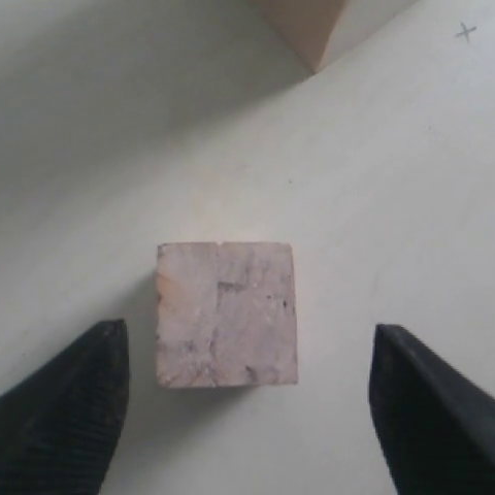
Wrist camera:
Can I get the width of the small cube? 0.037m
I want to know how far the small cube is from the camera. 0.139m
